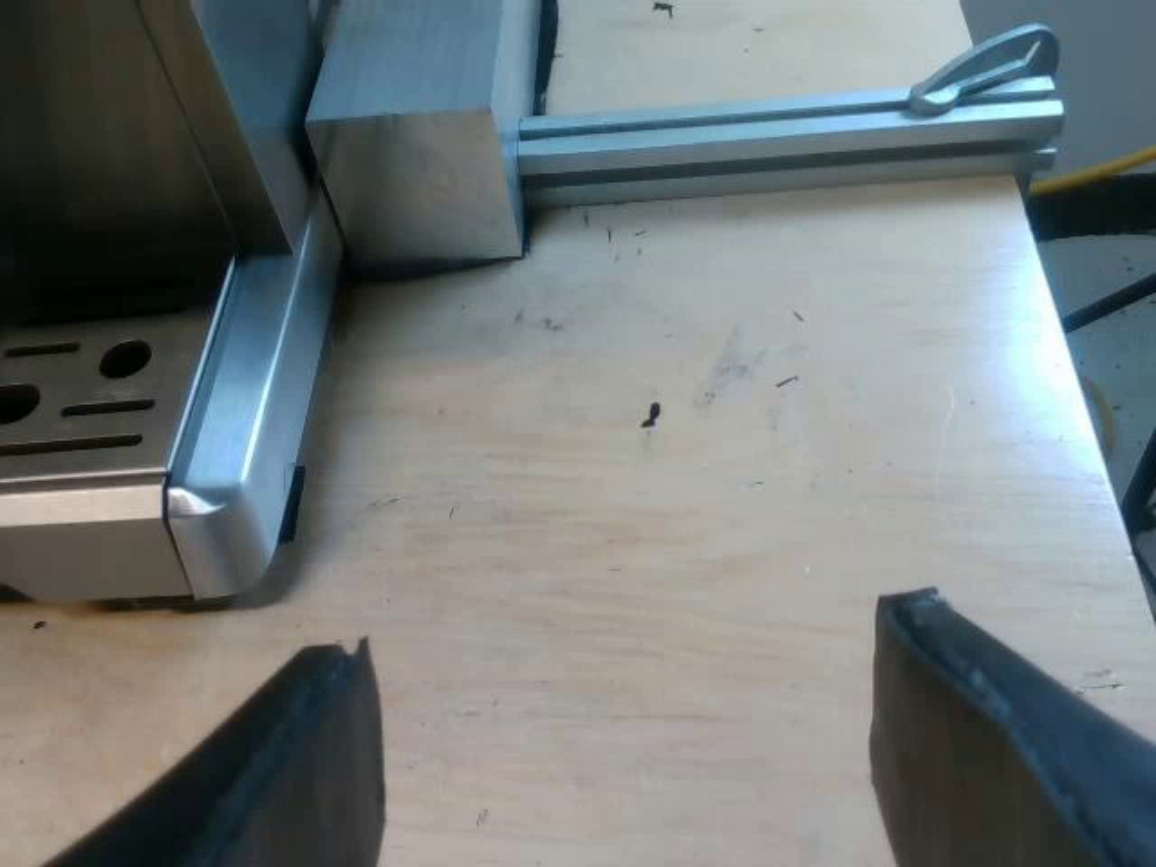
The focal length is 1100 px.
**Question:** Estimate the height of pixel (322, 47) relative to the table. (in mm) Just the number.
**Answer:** 70

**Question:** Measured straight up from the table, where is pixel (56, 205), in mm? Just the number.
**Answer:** 84

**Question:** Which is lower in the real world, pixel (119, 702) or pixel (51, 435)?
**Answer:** pixel (119, 702)

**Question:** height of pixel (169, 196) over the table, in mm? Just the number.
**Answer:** 83

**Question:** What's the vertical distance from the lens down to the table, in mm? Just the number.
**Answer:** 328

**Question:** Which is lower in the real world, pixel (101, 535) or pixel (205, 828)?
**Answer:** pixel (101, 535)

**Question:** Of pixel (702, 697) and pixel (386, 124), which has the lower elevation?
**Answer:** pixel (702, 697)

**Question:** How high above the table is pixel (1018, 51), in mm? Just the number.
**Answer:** 42

